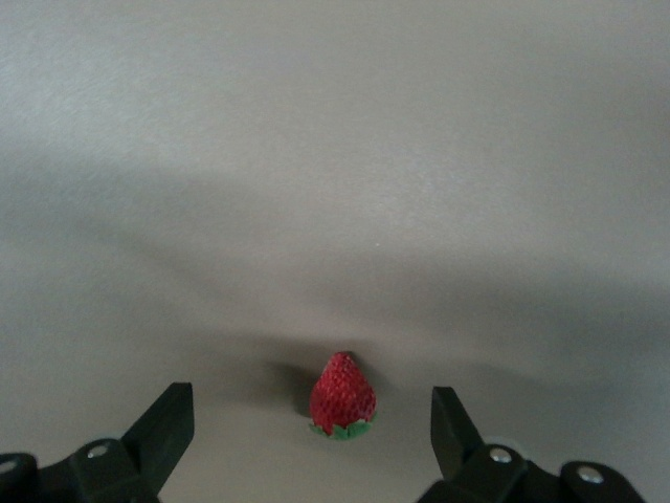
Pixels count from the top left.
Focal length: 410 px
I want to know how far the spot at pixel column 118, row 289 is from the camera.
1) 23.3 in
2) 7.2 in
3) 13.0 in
2
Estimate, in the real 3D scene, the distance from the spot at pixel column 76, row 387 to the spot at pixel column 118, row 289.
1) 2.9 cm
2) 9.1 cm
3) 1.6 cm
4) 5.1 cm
4
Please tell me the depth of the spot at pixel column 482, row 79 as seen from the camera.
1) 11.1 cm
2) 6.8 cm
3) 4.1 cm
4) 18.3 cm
4
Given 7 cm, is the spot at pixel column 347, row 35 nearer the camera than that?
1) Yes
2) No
2
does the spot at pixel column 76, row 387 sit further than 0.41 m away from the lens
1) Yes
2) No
2
